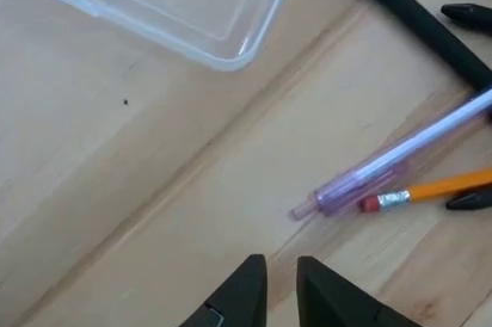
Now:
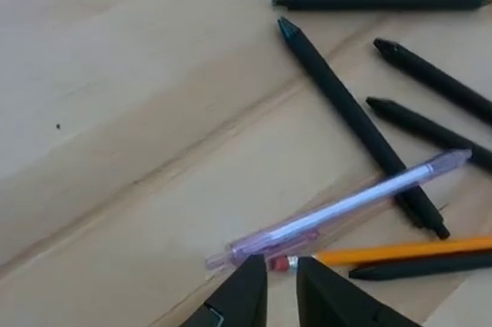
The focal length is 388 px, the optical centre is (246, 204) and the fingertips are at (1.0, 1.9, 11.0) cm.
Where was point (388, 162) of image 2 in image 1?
[476, 75]
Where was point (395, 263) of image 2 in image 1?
out of view
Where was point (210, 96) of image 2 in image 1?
[267, 40]
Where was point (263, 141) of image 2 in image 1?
[331, 78]
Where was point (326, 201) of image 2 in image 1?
[411, 130]
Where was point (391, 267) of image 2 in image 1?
out of view
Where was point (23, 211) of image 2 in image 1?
[108, 189]
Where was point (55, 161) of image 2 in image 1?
[128, 136]
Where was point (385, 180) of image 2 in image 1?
[475, 96]
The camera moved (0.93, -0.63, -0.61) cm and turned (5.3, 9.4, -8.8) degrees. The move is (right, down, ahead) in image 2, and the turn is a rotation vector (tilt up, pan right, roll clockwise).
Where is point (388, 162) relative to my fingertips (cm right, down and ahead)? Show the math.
In image 1: (476, 75)
Lens distortion: small, but the parallax is too slight for a reliable depth
Depth ≈ 22.6 cm
Right of the camera = (x − centre x) × depth ÷ focal length = (388 − 246) × 22.6 ÷ 388 = 8.3 cm
Down from the camera = (y − centre y) × depth ÷ focal length = (162 − 204) × 22.6 ÷ 388 = -2.4 cm
From the fingertips = (right, down, depth) − fingertips = (8.3, -2.4, 22.6) − (1.0, 1.9, 11.0) = (7.3, -4.3, 11.6) cm
Is that point where the fingertips would close? no
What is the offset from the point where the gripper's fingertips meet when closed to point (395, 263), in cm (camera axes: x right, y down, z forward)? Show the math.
In image 1: out of view, so can't triangulate
Depth ≈ 21.8 cm
Right of the camera = (x − centre x) × depth ÷ focal length = (395 − 246) × 21.8 ÷ 388 = 8.4 cm
Down from the camera = (y − centre y) × depth ÷ focal length = (263 − 204) × 21.8 ÷ 388 = 3.3 cm
From the fingertips = (right, down, depth) − fingertips = (8.4, 3.3, 21.8) − (1.0, 1.9, 11.0) = (7.4, 1.4, 10.8) cm
Is that point where the fingertips would close? no
